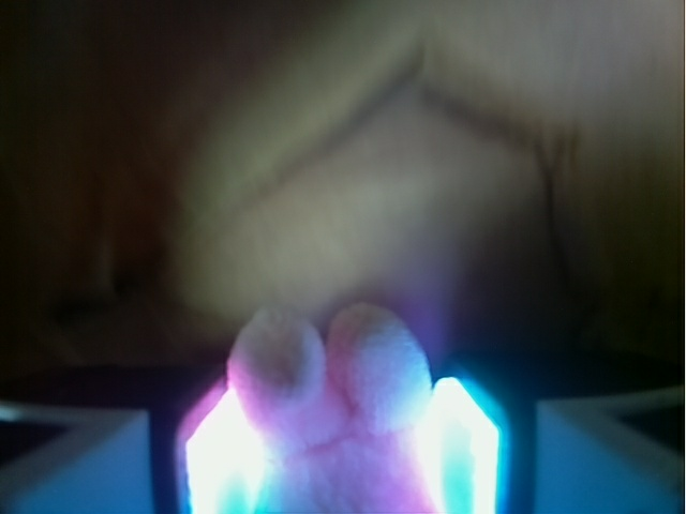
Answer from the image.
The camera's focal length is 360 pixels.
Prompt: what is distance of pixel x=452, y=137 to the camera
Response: The range from the camera to pixel x=452, y=137 is 8.1 cm.

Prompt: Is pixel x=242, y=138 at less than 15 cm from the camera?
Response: Yes.

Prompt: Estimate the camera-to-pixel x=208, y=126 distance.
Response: Measured from the camera, pixel x=208, y=126 is 8.4 cm away.

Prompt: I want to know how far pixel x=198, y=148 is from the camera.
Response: In this image, the depth of pixel x=198, y=148 is roughly 8.5 cm.

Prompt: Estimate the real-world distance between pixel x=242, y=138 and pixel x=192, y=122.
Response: The distance from pixel x=242, y=138 to pixel x=192, y=122 is 1.3 cm.

